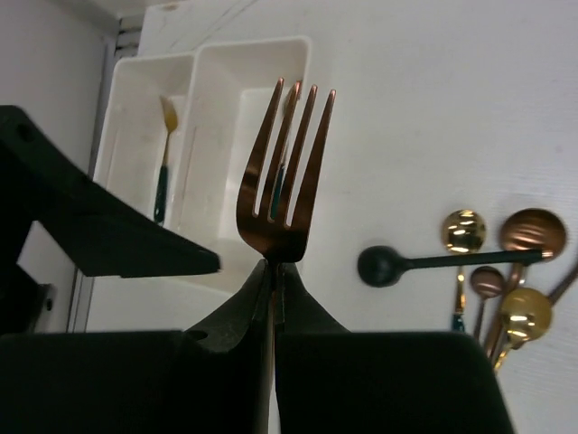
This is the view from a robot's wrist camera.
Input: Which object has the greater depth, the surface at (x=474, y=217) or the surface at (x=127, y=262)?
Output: the surface at (x=474, y=217)
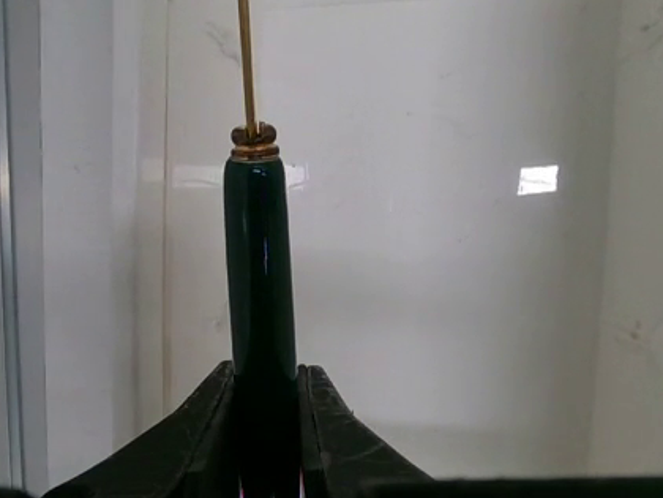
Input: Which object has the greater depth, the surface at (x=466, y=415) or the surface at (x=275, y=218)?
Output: the surface at (x=466, y=415)
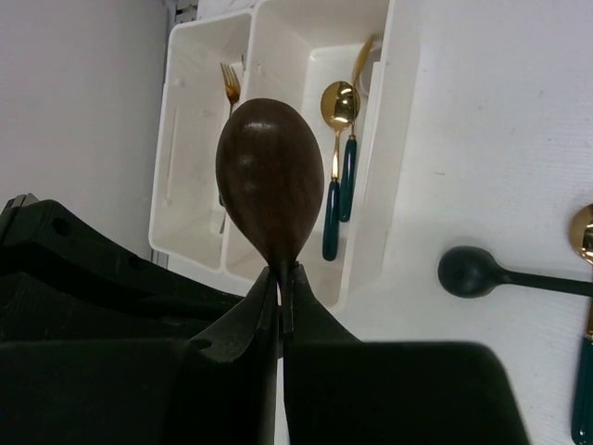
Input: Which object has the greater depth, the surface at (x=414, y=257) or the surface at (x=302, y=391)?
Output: the surface at (x=414, y=257)
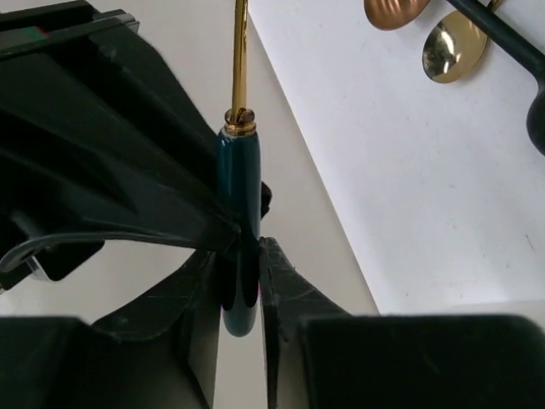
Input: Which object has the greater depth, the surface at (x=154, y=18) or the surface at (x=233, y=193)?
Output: the surface at (x=154, y=18)
